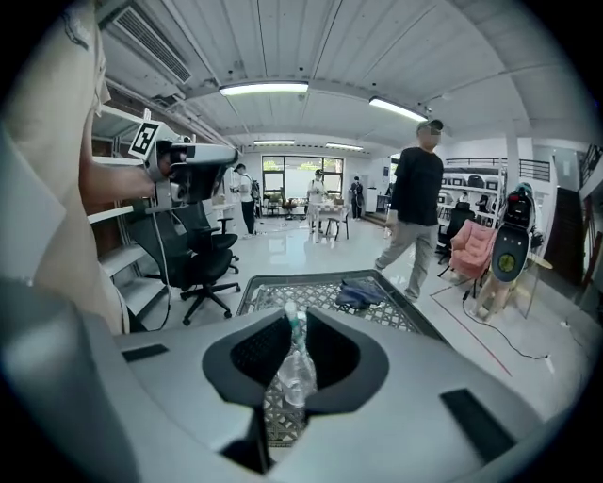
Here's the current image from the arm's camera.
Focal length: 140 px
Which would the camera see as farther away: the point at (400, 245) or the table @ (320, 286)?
point at (400, 245)
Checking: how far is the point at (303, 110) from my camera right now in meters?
2.52
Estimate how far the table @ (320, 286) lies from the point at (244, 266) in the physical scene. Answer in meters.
1.83
